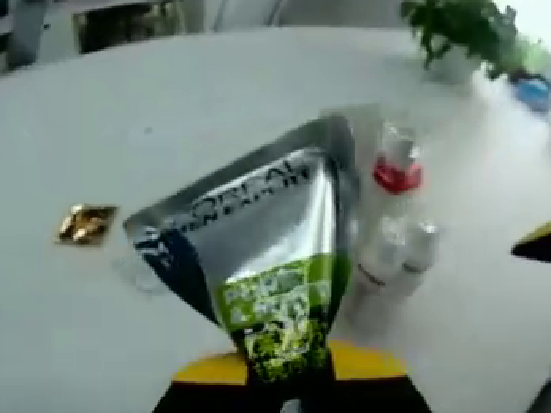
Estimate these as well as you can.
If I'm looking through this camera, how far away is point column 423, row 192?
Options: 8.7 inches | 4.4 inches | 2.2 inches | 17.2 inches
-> 17.2 inches
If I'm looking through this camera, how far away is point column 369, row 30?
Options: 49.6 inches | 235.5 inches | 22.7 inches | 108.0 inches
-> 49.6 inches
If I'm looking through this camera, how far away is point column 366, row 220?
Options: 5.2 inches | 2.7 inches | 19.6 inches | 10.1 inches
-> 10.1 inches
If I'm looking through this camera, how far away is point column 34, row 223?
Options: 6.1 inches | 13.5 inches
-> 13.5 inches
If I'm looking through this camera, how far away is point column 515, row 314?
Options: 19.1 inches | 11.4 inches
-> 11.4 inches
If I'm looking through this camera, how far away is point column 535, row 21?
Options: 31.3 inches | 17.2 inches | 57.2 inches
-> 57.2 inches
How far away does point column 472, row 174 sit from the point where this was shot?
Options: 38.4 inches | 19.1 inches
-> 19.1 inches
